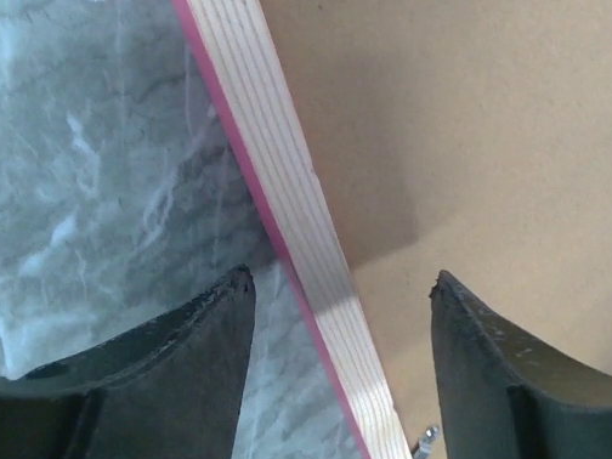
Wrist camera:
How far is the small metal clip @ (421, 449) laterally from where the fingertips are? (Unit: millimetres) Just the number. Positive means left.
Answer:
-29
What distance is the small metal clip @ (421, 449) from the camera at? (Unit: millimetres) Just the number.
Answer:
212
